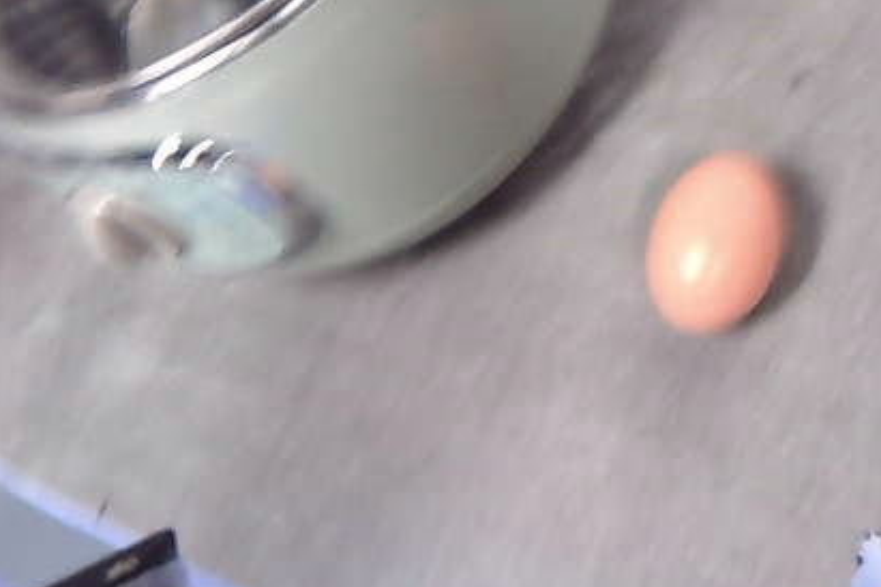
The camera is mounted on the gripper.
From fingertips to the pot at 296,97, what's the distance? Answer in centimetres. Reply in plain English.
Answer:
The pot at 296,97 is 20.0 centimetres away.
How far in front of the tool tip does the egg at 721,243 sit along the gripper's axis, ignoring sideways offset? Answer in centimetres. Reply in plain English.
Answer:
Roughly 18.4 centimetres.
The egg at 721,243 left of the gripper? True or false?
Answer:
False
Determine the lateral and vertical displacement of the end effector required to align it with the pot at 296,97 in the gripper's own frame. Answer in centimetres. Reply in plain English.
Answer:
It's 6.7 centimetres to the left and 4.4 centimetres up in the gripper's frame.
